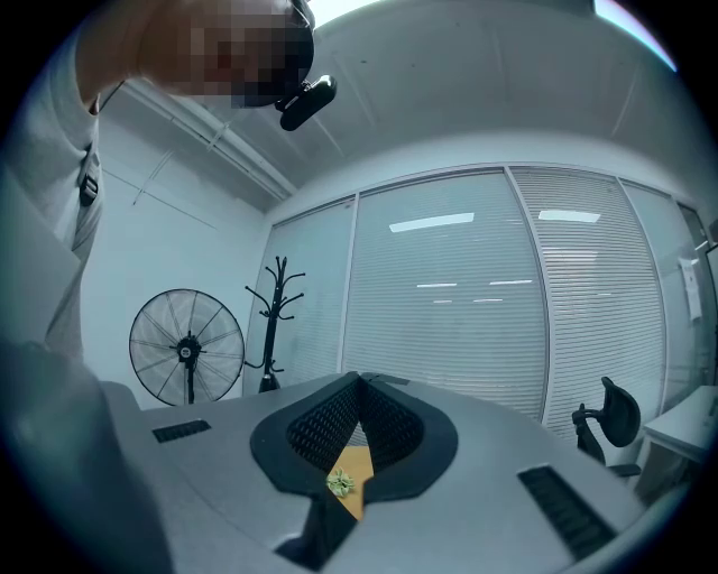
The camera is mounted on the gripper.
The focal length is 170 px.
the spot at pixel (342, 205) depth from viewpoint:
126.4 centimetres
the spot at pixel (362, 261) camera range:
104.7 centimetres
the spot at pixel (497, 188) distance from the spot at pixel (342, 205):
109.0 centimetres
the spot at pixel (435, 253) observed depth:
85.7 centimetres
